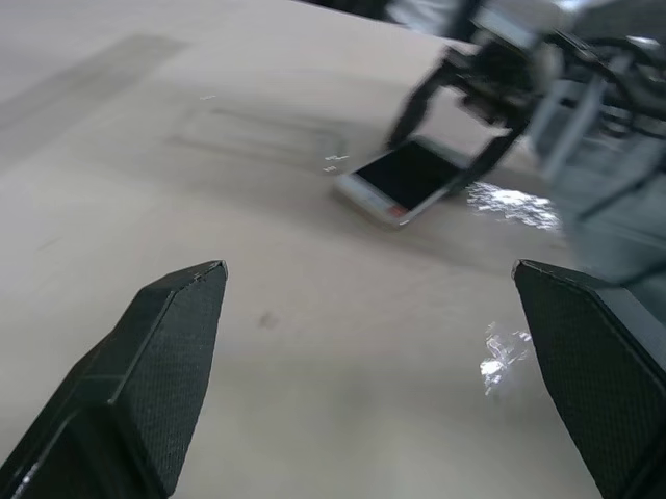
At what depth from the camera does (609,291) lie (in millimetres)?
73

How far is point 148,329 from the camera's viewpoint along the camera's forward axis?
6.5cm

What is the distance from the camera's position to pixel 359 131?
13.97 inches

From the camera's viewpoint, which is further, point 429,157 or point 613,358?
point 429,157

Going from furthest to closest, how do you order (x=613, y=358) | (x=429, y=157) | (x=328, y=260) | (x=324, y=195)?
(x=429, y=157) > (x=324, y=195) > (x=328, y=260) > (x=613, y=358)

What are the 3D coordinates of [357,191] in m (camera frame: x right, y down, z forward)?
(0.017, -0.042, 0.287)

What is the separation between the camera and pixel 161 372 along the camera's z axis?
2.61 inches

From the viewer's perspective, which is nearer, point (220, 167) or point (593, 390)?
point (593, 390)

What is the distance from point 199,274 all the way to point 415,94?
282mm

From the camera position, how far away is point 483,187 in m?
0.322

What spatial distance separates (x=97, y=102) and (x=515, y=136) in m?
0.324

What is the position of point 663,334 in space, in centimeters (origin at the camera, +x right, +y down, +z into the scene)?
(5.3, 1.3, 6.5)

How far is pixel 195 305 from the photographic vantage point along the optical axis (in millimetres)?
82

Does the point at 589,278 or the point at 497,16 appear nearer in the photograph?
the point at 589,278

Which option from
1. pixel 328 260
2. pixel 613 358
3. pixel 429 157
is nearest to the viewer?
pixel 613 358

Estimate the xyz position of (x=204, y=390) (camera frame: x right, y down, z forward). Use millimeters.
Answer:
(-27, 30, 87)

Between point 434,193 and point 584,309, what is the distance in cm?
23.3

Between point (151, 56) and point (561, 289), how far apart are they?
445 mm

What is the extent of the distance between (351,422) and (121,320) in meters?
0.123

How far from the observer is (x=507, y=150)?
0.999ft

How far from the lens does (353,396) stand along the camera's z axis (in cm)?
17.5

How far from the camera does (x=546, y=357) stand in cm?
8.6

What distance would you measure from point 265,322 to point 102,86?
282mm
